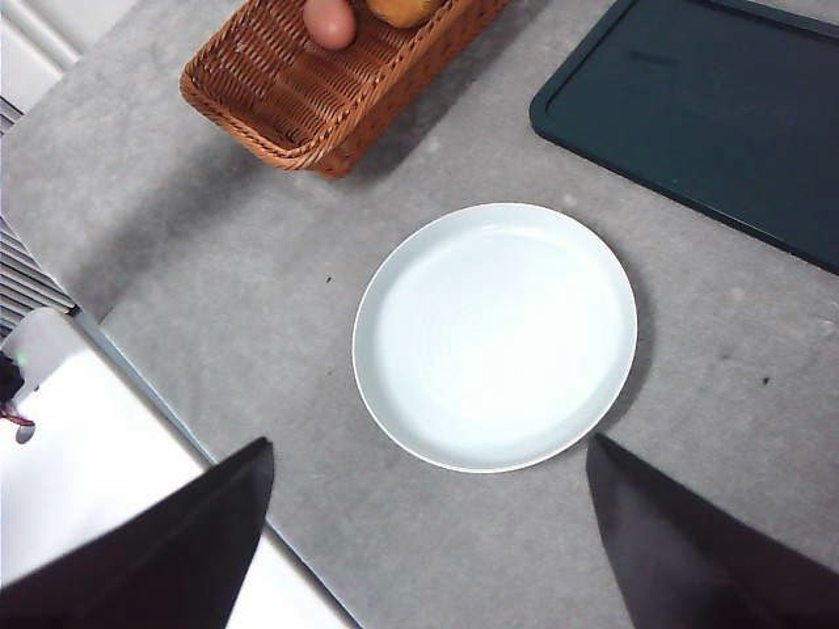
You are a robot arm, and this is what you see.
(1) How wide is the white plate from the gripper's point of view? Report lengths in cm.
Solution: 18.4 cm
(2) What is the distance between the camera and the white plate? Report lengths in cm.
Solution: 39.1 cm
